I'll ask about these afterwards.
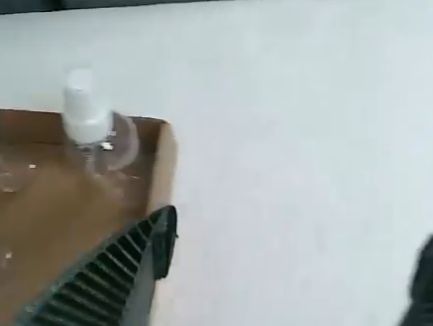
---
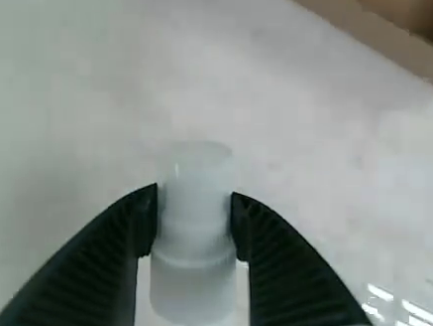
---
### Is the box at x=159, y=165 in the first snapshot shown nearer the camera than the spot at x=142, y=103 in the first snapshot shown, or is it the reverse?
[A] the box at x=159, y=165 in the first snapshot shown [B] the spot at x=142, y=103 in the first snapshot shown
[A] the box at x=159, y=165 in the first snapshot shown

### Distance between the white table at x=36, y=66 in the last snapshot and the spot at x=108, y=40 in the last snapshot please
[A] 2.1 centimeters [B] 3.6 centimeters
[B] 3.6 centimeters

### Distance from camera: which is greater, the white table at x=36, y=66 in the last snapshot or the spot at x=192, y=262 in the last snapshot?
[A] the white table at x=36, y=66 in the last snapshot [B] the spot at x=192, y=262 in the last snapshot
[A] the white table at x=36, y=66 in the last snapshot

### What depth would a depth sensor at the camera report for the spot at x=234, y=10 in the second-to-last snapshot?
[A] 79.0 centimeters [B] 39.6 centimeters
[B] 39.6 centimeters

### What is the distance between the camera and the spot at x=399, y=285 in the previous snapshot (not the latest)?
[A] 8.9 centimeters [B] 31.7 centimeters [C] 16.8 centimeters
[B] 31.7 centimeters

